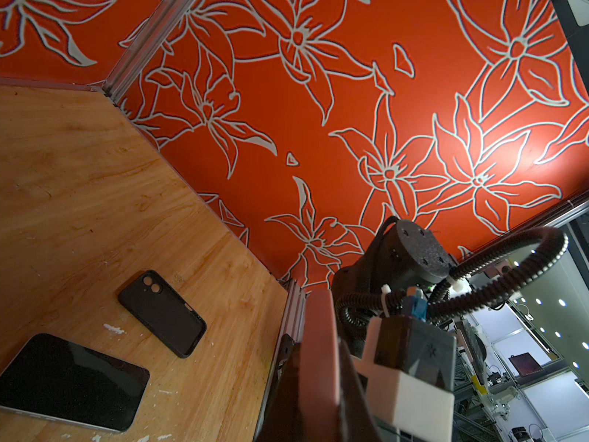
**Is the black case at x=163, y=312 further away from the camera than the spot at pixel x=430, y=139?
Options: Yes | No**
No

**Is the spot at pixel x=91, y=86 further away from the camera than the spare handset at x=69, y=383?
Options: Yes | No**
Yes

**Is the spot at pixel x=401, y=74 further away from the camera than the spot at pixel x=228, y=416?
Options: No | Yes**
Yes

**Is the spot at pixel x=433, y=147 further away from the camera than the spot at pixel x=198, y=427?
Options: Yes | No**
Yes

